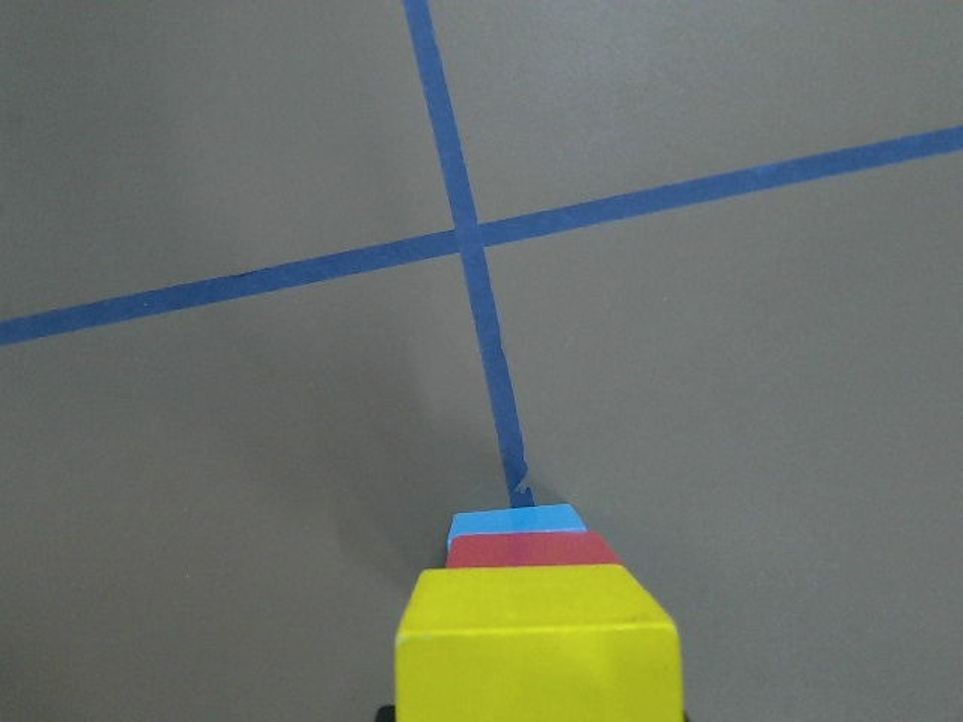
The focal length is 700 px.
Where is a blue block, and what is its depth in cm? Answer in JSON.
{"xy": [557, 518], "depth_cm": 26.1}
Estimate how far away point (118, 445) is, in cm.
28.8
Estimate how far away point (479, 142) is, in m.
0.291
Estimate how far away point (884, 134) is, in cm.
29.0
